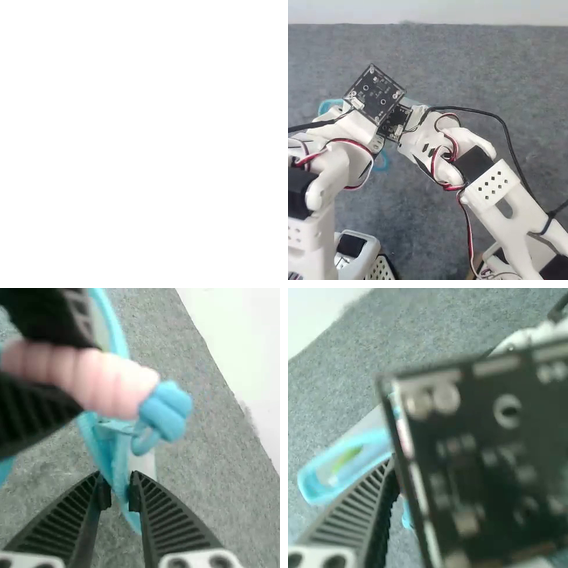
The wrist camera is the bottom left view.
**Question:** Measure the point at (15,545) to the pouch at (108,444), straight line. Report lengths in inches. Tell me briefly.
**Answer:** Looks like 2.3in.

**Question:** Measure the point at (246,301) to the point at (118,298), straight line. Report lengths in inches. Tell me briefly.
**Answer:** Looks like 7.8in.

**Question:** Measure the point at (184,372) to the point at (101,483), straight line. Report lengths in inches. Tell me briefly.
**Answer:** Looks like 12.5in.

**Question:** Measure the point at (98,479) to the point at (234,418), straight line. Report lengths in inches. Tell me briefly.
**Answer:** Looks like 13.6in.

**Question:** How far is the pouch at (108,444) from me, looking through this camera in inches? Tell me briefly.
**Answer:** Somewhere near 4.9in.

